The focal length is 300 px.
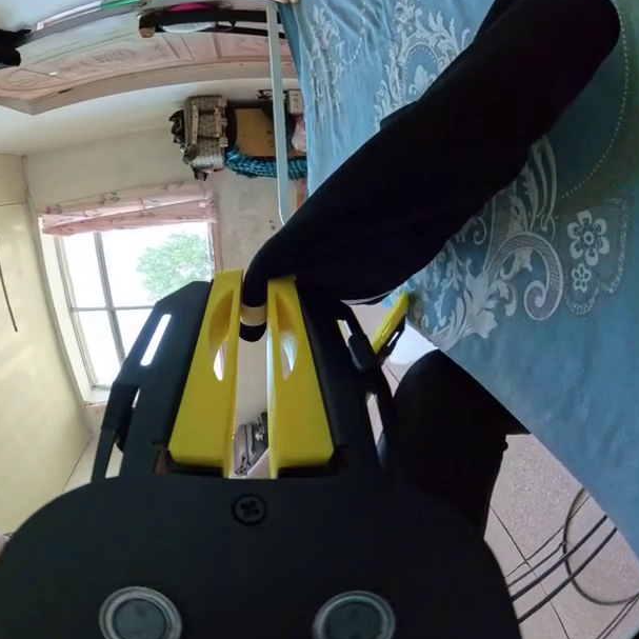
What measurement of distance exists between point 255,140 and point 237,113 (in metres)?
0.305

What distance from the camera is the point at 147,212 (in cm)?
287.7

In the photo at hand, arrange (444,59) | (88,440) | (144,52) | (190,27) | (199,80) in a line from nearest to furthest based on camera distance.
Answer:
(444,59)
(190,27)
(144,52)
(199,80)
(88,440)

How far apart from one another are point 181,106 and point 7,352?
346.8cm

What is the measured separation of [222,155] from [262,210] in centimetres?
110.5

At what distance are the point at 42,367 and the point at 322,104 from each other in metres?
4.595

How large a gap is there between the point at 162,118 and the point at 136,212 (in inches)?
45.62

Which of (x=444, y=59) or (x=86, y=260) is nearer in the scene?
(x=444, y=59)

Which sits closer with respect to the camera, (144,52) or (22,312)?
(144,52)

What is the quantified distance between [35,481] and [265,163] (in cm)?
484.1

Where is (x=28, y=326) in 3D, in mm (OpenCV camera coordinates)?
(-3711, 228, 2637)

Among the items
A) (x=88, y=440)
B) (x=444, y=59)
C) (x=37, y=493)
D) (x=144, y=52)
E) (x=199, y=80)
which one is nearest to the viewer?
(x=444, y=59)

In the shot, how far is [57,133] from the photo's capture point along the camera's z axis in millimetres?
1846

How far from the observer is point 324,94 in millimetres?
708

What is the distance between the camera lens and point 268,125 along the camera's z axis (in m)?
2.192

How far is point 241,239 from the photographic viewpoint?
3346 millimetres

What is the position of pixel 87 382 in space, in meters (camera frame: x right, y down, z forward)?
(-3.740, 1.181, 3.885)

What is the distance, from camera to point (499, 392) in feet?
0.989

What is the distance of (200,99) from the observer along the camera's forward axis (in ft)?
6.099

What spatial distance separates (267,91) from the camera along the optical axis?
197.4 cm

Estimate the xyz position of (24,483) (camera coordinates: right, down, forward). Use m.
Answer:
(-3.480, 2.286, 2.192)

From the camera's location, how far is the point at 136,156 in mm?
2572

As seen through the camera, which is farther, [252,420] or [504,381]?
[252,420]
